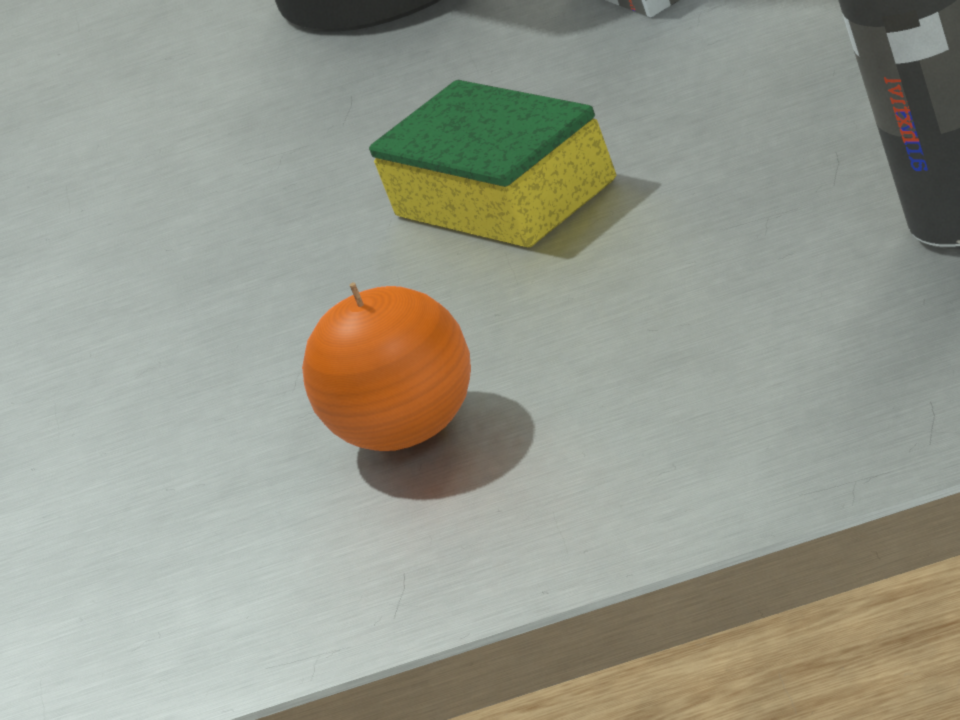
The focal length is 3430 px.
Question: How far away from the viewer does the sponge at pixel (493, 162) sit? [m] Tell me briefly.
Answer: About 1.49 m.

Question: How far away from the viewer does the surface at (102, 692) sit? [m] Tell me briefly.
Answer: About 1.31 m.

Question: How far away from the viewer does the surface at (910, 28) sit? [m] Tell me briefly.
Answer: About 1.32 m.

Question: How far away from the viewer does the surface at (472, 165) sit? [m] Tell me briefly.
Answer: About 1.49 m.

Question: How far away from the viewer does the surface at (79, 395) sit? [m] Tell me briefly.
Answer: About 1.52 m.

